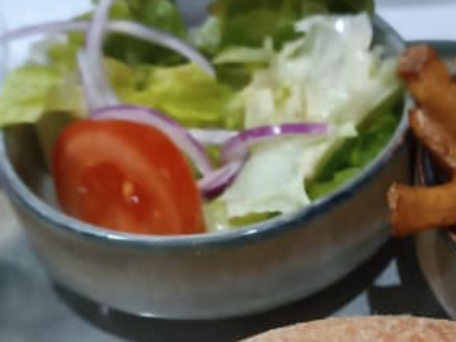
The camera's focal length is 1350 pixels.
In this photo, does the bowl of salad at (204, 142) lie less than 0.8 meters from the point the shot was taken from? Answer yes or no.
Yes
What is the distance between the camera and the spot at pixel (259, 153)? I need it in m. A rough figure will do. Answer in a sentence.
I'd say 0.39 meters.
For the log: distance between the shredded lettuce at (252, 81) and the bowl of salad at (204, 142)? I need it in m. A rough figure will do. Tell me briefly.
Just about 0.03 meters.
